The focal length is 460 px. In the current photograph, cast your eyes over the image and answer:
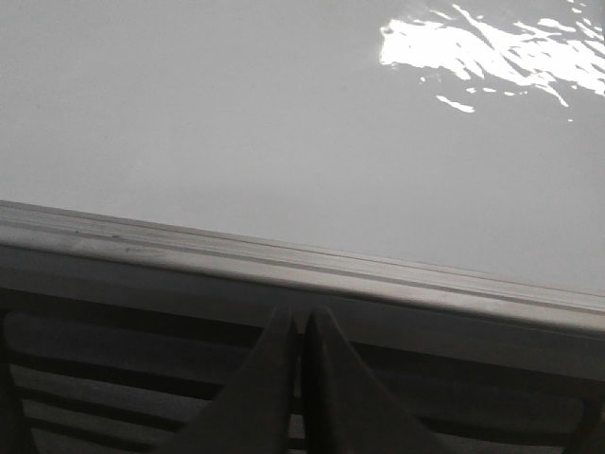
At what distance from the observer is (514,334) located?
20.0cm

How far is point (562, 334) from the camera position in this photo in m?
0.199

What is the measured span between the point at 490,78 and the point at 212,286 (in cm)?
15.8

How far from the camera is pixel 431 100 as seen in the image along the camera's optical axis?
0.217 metres

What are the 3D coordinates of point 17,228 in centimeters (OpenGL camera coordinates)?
(-12.3, -0.9, -20.3)

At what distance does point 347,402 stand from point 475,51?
0.193 meters

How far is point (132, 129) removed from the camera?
215 millimetres

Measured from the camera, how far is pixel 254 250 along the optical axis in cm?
20.9

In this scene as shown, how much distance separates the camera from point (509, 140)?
0.215 meters

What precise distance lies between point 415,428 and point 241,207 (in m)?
0.154

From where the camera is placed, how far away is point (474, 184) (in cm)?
21.3

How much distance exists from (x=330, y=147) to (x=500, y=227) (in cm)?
8.5

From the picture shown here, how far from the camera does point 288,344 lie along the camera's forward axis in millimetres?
93

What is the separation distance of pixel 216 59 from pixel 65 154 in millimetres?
81

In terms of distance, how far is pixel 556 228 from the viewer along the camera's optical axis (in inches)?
8.31

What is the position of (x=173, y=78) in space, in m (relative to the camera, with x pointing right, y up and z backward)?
(-0.060, 0.061, -0.218)

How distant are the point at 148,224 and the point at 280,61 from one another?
0.097 m

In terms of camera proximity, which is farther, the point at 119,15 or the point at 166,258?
the point at 119,15

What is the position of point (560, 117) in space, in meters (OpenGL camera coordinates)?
(0.118, 0.042, -0.217)

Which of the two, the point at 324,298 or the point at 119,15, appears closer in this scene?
the point at 324,298
